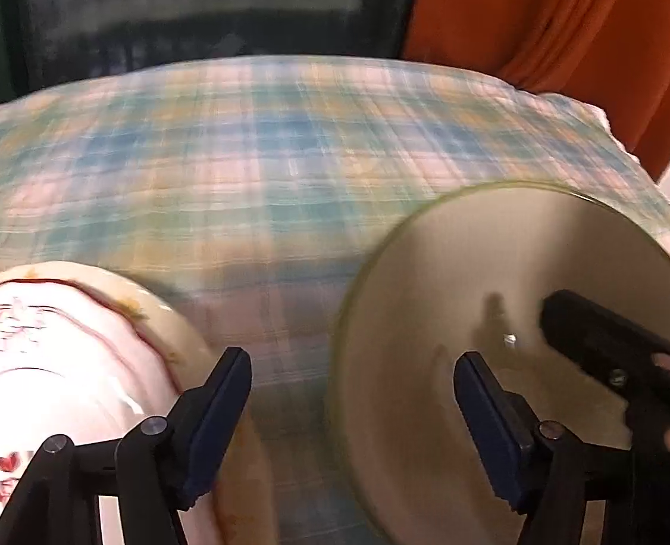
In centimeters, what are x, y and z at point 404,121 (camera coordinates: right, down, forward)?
(7.2, -15.7, 35.5)

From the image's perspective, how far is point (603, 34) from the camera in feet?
1.28

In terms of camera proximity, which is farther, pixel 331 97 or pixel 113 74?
pixel 113 74

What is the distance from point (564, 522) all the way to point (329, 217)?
0.22 meters

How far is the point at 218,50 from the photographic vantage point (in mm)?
532

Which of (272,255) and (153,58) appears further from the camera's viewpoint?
(153,58)

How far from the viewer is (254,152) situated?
0.28m

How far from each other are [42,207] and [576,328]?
0.32 metres

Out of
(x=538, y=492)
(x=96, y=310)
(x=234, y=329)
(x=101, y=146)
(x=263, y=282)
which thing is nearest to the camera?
(x=538, y=492)

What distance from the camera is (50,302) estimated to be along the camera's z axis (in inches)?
4.61

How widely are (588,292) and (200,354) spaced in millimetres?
147

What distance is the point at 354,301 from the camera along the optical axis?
91 mm

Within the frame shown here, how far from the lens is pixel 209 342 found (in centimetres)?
17.4

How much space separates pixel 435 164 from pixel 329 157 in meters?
0.10

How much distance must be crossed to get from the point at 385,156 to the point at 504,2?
0.36m

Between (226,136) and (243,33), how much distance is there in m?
0.38

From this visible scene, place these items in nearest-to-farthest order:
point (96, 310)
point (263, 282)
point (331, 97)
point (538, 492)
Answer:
point (538, 492) < point (96, 310) < point (263, 282) < point (331, 97)

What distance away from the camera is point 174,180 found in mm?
245

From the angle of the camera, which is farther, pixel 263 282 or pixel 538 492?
pixel 263 282

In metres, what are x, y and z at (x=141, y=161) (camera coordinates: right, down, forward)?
(-0.156, -0.087, 0.255)

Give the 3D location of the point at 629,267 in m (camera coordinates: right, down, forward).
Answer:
(0.105, -0.001, 0.100)

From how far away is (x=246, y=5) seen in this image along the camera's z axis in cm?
47.8

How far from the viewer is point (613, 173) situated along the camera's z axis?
395mm
